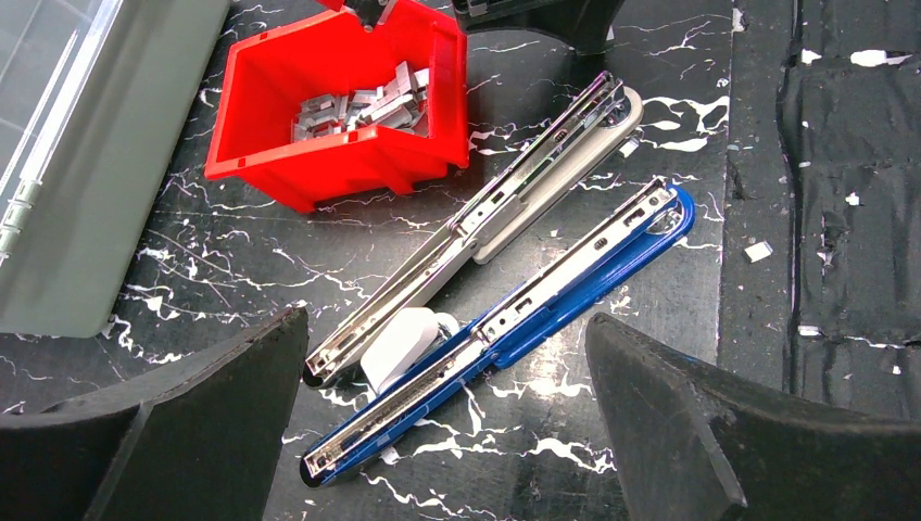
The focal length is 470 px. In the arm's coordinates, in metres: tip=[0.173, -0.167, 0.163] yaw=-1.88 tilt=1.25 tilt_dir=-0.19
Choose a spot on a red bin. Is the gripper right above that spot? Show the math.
Red bin: at (312, 59)
Spot straight below the gripper: (535, 375)
Error right in the image: about -0.153 m
Error up in the image: about 0.248 m
Image right, in the arm's axes = (cos(yaw), sin(yaw)) = (cos(-1.88), sin(-1.88)) = (-0.304, -0.953)
Image up, in the arm's axes = (-sin(yaw), cos(yaw)) = (0.953, -0.304)
Move = error right * image right + error up * image up = -0.153 * (-0.304, -0.953) + 0.248 * (0.953, -0.304) = (0.283, 0.070) m
New position = tip + move = (0.173, -0.167) + (0.283, 0.070) = (0.456, -0.097) m
Length of the move = sqrt(0.283^2 + 0.070^2) = 0.292 m
Lined up (within 0.02 m)? 0.292 >= 0.02, so no
